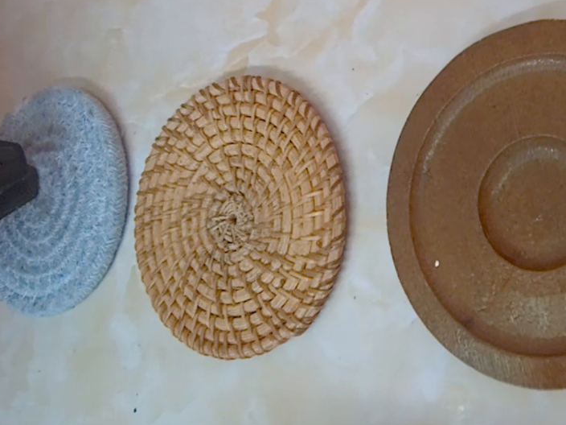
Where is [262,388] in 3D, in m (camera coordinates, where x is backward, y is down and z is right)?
(-0.229, 0.065, -0.005)

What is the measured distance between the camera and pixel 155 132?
0.280 m

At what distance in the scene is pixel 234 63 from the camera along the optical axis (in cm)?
25.5

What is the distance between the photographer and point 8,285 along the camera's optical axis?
325mm

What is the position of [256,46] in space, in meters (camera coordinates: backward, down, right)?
(-0.248, -0.067, -0.008)

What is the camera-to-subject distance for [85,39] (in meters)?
0.316

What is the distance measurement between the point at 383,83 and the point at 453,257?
0.071m

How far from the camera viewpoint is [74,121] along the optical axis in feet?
0.998

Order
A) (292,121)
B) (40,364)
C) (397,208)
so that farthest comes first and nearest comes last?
1. (40,364)
2. (292,121)
3. (397,208)

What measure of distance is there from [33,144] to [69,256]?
0.061 m

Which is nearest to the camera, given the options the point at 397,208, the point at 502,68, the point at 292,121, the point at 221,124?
the point at 502,68

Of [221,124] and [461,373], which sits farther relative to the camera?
[221,124]

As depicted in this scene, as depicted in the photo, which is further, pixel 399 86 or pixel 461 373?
pixel 399 86

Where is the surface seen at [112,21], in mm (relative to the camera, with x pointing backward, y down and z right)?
(-306, -87, -76)

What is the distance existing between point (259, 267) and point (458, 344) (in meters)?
0.089

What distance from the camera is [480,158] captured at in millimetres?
171

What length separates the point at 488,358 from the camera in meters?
0.162

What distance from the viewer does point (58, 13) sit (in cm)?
33.1

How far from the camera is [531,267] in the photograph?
0.158 m

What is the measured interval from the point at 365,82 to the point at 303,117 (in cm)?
2.7

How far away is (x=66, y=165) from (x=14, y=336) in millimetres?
85

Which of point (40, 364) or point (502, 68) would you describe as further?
point (40, 364)

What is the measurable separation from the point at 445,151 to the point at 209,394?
0.138 meters
